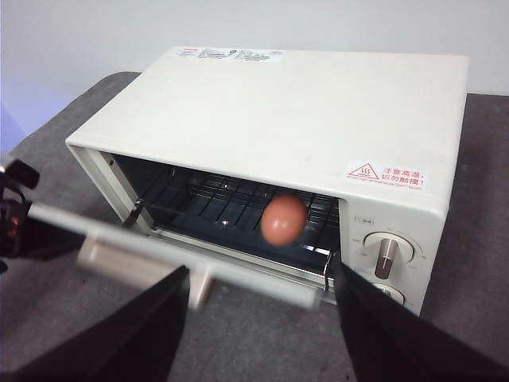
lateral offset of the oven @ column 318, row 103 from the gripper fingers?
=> My estimate is 0.053 m to the right.
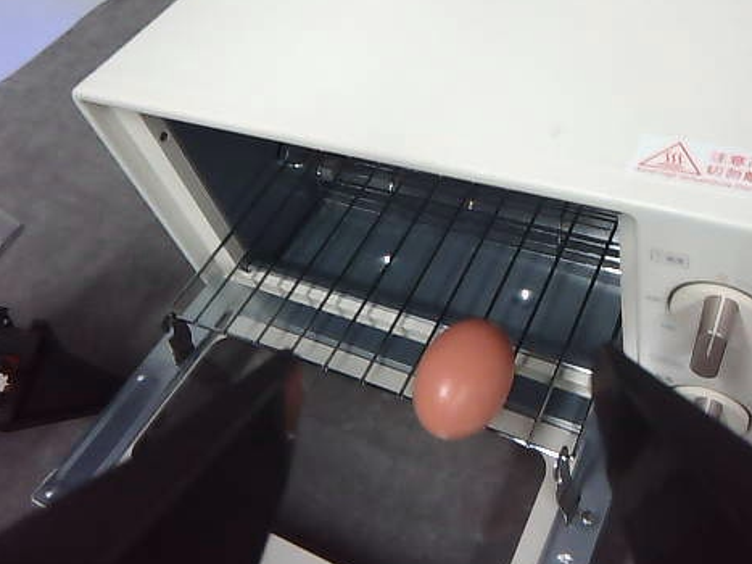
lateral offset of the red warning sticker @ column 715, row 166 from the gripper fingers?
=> My estimate is 0.094 m to the right.
